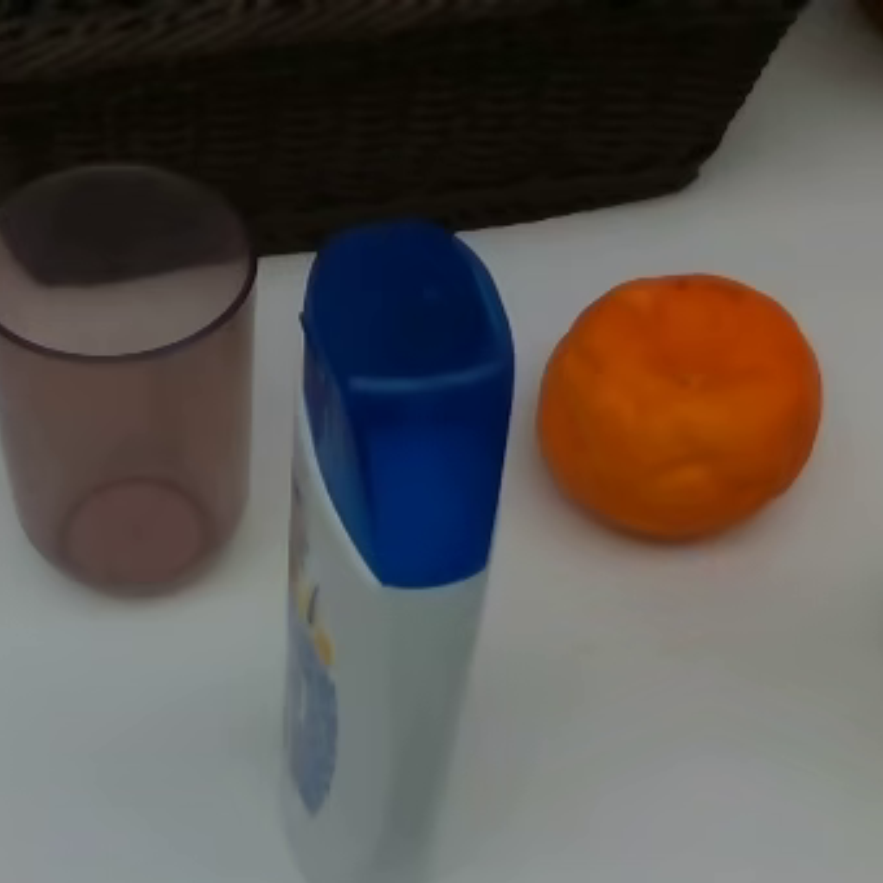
(1) Does the width of the orange exceed 3 centimeters? (yes/no)
Solution: Yes.
(2) Which object lies further away from the lens, the orange or the white blue-capped bottle?
Solution: The orange.
(3) Give me the direct distance from the white blue-capped bottle at [409, 362] to the mauve cup at [107, 279]. A rough figure will do.
Solution: 17 centimeters.
